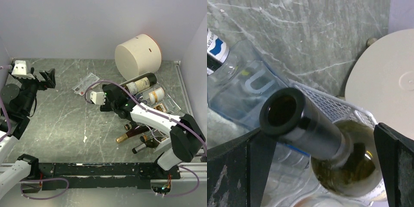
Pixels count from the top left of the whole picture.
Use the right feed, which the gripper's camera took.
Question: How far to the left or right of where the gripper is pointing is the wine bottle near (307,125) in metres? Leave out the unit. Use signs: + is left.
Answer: 0.007

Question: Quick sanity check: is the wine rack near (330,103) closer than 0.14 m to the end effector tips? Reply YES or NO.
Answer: YES

